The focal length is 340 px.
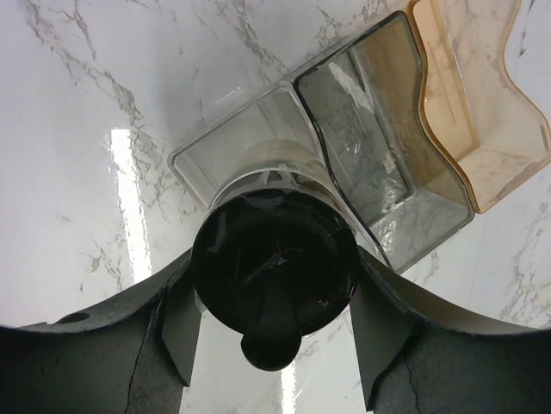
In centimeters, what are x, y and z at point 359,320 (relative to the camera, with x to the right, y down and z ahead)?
(2.7, 3.8, 11.6)

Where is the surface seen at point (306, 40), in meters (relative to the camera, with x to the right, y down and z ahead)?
(0.019, -0.122, 0.244)

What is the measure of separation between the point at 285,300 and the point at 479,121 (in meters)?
0.30

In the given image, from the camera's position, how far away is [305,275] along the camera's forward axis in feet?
0.39

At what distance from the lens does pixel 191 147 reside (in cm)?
24.3

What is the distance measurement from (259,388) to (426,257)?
212 millimetres

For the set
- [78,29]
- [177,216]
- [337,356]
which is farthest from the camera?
[337,356]

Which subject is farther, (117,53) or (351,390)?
(351,390)

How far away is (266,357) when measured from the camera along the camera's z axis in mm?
93

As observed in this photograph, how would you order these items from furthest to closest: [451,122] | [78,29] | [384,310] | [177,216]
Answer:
[451,122]
[177,216]
[78,29]
[384,310]

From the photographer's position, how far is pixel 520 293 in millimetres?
403

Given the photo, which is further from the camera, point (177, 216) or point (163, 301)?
point (177, 216)

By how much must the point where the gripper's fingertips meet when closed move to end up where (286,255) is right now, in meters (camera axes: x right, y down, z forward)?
(0.004, -0.002, -0.033)

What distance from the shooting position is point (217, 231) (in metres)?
0.12

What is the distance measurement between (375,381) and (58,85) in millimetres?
237

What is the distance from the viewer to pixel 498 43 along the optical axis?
0.29 metres

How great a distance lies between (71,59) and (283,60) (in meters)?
0.14

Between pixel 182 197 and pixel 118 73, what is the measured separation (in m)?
0.09

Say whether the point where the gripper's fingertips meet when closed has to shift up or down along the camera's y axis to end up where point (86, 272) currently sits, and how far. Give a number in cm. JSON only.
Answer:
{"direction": "down", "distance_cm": 2.9}

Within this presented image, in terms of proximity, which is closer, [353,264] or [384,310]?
[384,310]

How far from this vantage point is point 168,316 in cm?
9.3

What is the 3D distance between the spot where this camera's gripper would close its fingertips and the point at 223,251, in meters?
0.04

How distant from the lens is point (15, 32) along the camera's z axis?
0.641ft

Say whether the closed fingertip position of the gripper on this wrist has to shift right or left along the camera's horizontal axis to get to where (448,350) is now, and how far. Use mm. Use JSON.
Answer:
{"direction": "right", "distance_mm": 28}

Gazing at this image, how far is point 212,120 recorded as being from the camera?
24.2 centimetres

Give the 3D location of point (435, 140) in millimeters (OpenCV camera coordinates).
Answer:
(123, -54, 266)

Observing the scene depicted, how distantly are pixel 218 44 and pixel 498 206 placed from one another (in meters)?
0.32
